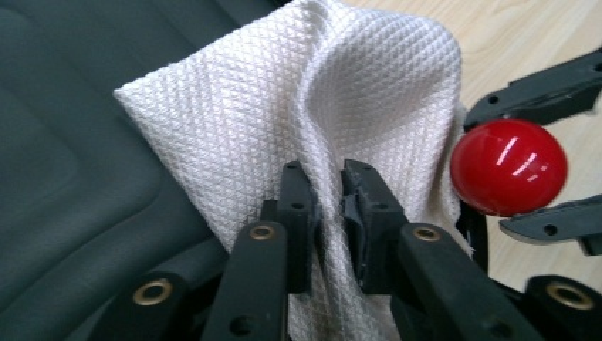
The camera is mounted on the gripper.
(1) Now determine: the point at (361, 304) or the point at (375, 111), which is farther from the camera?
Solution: the point at (375, 111)
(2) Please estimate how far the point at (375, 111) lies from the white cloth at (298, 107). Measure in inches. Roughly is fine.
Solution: 1 in
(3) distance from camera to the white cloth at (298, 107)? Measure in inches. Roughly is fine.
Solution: 4 in
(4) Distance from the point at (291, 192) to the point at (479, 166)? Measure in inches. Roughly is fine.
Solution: 2 in
